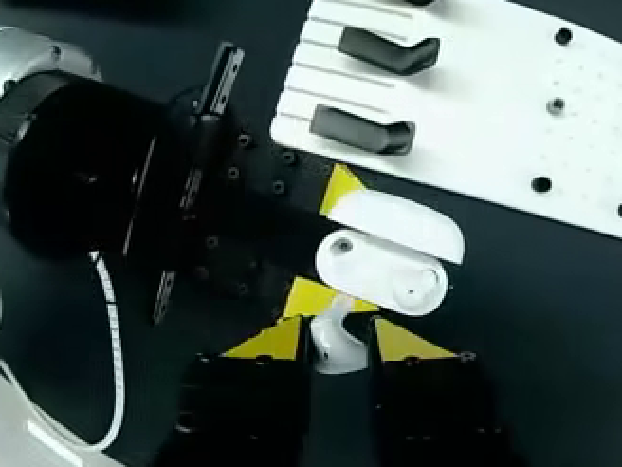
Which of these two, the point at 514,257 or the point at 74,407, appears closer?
the point at 514,257

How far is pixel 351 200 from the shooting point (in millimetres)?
135

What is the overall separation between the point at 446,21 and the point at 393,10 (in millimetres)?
42

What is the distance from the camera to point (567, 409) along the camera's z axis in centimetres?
26.3

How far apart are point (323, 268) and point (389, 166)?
14.7cm

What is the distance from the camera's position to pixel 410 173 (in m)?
0.27

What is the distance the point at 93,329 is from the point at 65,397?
0.11 meters

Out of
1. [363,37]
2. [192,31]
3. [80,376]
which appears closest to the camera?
[363,37]

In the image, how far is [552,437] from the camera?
26.7cm

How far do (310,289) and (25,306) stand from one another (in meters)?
0.38

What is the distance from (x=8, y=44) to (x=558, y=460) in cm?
51.2

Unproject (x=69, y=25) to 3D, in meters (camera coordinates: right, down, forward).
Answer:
(-0.270, -0.211, 0.334)

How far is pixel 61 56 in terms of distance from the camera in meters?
0.18

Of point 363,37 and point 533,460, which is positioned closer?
point 363,37

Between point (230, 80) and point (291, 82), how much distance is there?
0.13m

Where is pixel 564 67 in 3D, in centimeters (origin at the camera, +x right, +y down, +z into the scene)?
(19.4, -12.1, 24.2)

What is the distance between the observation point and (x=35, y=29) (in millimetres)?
345

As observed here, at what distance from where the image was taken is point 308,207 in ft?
0.50

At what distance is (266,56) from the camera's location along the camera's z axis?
293 mm

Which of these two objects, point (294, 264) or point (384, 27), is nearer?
point (294, 264)

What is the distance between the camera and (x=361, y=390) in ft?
0.96

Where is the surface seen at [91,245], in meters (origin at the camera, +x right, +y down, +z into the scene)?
(-0.091, 0.008, 0.149)

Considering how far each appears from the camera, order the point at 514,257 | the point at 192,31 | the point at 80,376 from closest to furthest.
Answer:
1. the point at 514,257
2. the point at 192,31
3. the point at 80,376
